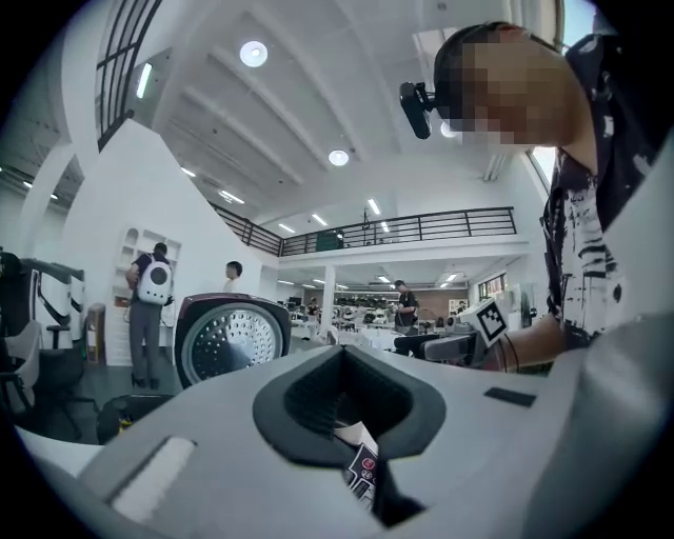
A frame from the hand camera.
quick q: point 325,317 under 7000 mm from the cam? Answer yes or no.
Yes
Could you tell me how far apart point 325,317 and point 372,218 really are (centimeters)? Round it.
About 515 cm
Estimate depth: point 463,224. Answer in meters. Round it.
About 3.39 m
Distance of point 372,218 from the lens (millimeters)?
About 7398 mm
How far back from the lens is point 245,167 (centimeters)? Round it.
About 533 cm
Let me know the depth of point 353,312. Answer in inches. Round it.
About 170 in
